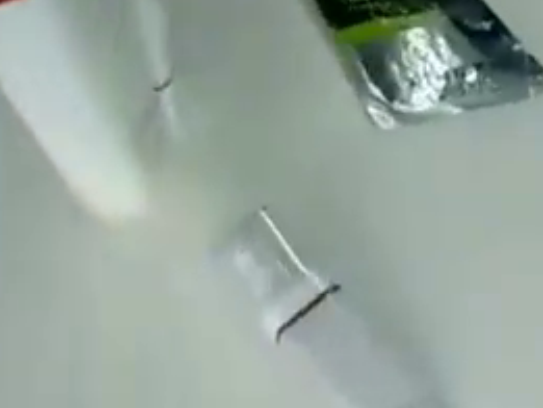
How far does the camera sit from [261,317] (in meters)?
0.168

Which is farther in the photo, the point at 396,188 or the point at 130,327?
the point at 396,188

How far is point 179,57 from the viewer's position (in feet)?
0.798

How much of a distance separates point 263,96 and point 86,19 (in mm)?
123

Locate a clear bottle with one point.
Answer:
(356, 365)

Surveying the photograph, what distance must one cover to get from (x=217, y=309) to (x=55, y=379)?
0.263 feet

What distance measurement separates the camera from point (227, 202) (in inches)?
7.64

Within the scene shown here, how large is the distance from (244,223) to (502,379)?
0.125 metres

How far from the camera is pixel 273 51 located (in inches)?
9.47

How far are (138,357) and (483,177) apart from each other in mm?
174

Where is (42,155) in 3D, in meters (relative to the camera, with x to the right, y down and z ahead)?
(-0.128, -0.030, 0.219)

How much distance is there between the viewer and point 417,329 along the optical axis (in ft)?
0.526

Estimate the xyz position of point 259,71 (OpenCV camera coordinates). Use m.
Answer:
(-0.009, -0.071, 0.233)

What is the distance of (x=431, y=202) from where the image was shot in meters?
0.187

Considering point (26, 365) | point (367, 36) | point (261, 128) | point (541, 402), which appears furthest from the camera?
point (367, 36)

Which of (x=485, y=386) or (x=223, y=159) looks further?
(x=223, y=159)

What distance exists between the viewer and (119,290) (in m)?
0.179

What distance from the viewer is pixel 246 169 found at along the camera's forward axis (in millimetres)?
202
